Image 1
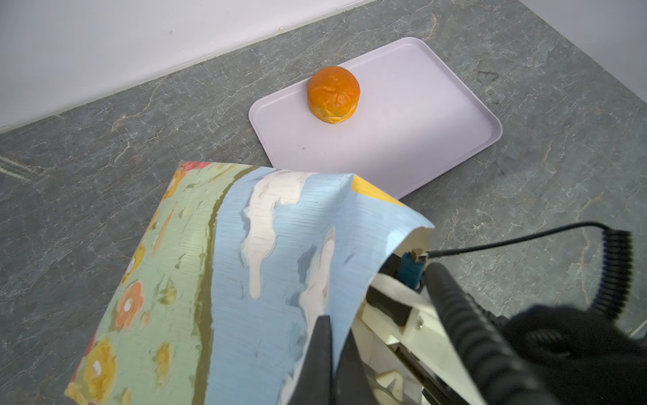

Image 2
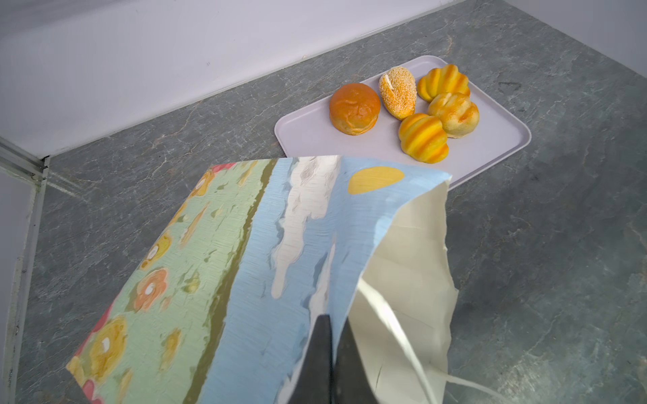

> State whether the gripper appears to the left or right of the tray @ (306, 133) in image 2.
right
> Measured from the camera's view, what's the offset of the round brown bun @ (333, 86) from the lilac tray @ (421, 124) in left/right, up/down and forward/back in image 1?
15.6 centimeters left, 4.8 centimeters up, 3.1 centimeters back
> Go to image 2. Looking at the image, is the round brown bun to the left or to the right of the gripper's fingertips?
right
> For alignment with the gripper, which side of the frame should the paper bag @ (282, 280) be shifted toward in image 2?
right
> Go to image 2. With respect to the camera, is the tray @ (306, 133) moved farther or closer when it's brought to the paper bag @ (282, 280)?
closer
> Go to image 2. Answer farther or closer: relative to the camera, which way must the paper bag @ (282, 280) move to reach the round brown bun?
farther
